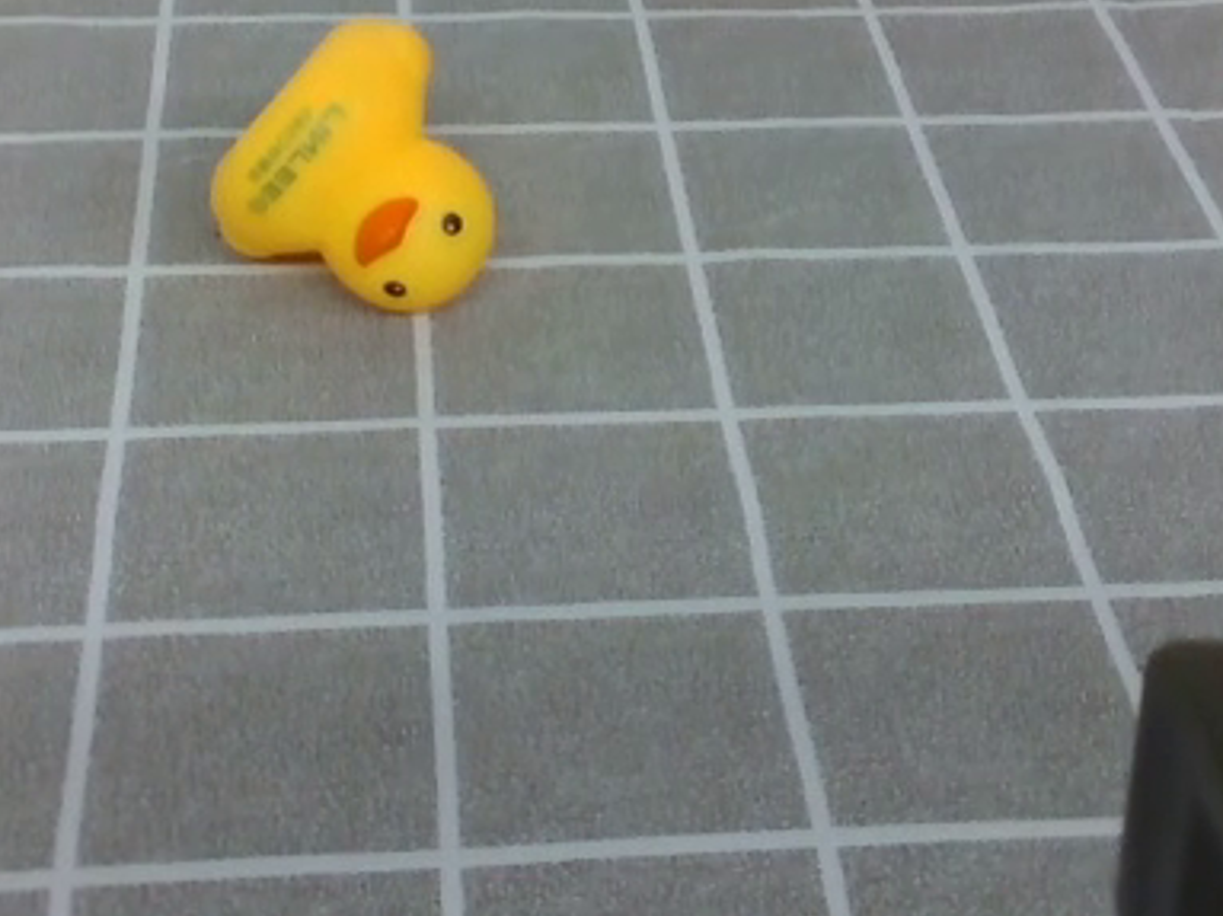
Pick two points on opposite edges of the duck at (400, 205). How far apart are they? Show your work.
True span ~ 4.5 cm
Edge pixels: (275, 97), (478, 272)
Apparent span = sqrt((478 - 275)**2 + (272 - 97)**2) = 268 px
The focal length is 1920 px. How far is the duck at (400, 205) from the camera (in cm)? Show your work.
Depth = focal length * true span / apparent span = 1920 * 4.5 / 268 = 32.2 cm
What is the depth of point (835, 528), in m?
0.300
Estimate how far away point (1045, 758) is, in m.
0.268
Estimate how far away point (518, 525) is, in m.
0.298
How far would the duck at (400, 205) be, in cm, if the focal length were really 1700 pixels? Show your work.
Depth = focal length * true span / apparent span = 1700 * 4.5 / 268 = 28.5 cm
